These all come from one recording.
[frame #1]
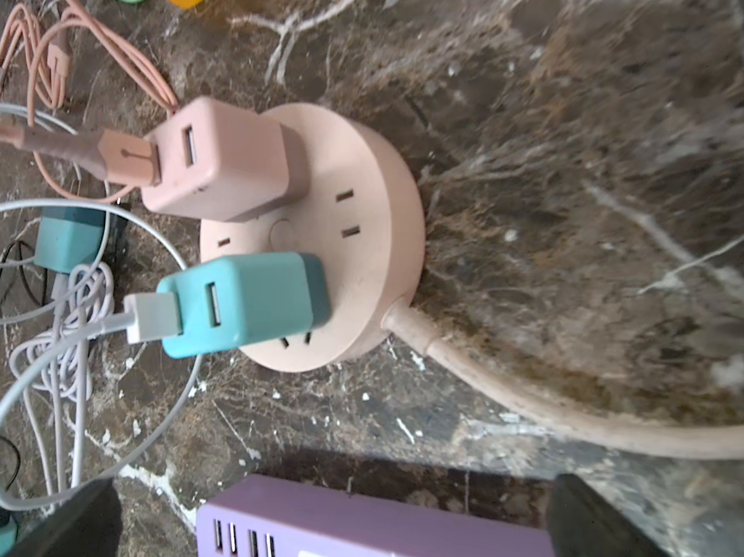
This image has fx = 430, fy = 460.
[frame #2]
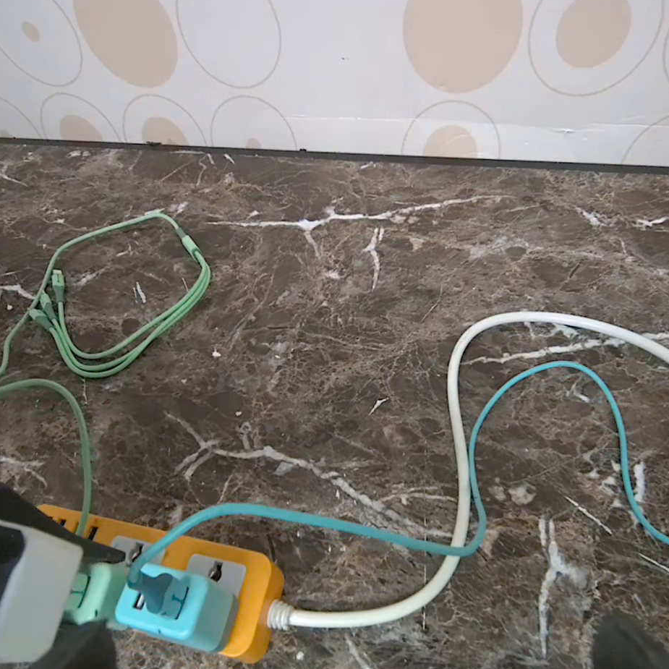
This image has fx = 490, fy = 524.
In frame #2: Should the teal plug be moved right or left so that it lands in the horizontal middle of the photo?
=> right
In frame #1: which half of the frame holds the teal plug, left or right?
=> left
